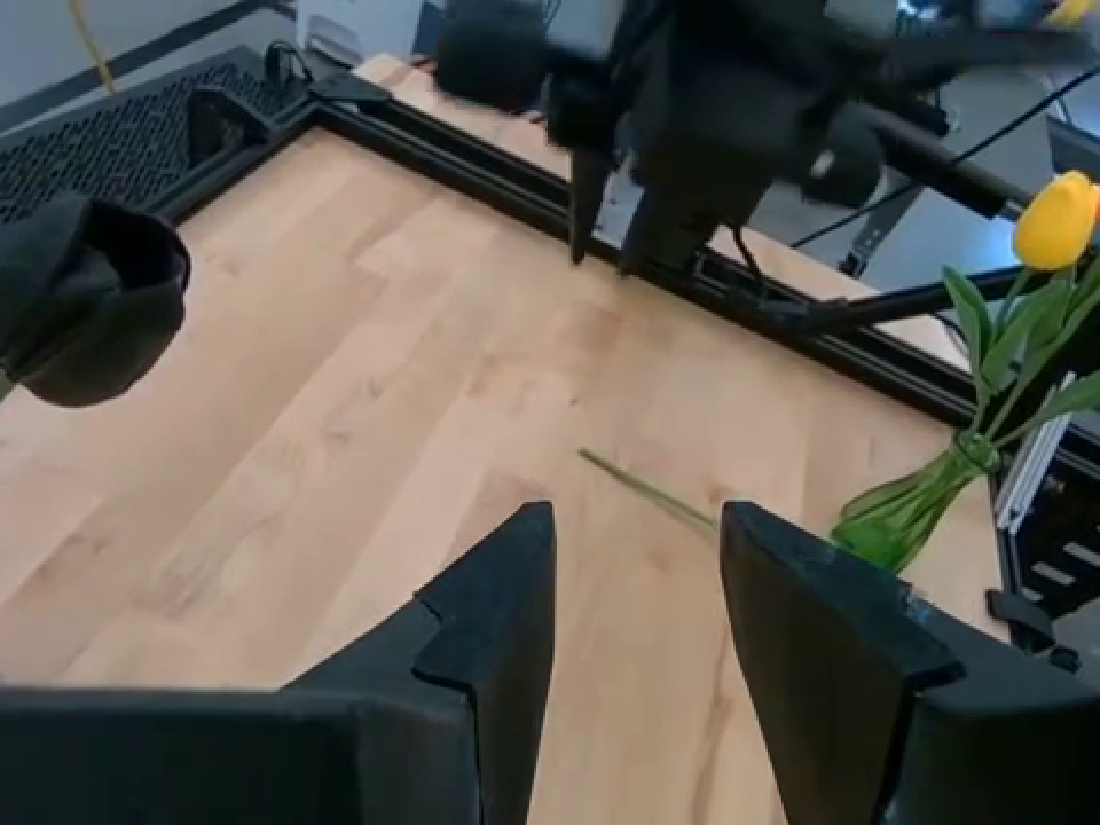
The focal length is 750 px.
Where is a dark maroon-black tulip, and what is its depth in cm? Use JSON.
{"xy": [69, 294], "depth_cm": 12.6}
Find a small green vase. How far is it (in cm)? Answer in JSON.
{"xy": [894, 514], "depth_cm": 55.4}
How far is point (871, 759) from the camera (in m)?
0.065
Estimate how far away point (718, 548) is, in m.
0.540
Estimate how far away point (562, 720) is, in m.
0.425
